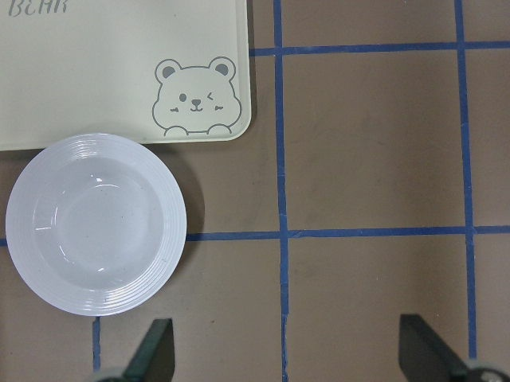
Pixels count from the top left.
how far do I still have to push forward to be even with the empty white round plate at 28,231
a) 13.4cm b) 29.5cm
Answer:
b
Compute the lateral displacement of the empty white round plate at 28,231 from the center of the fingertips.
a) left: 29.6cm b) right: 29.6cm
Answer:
a
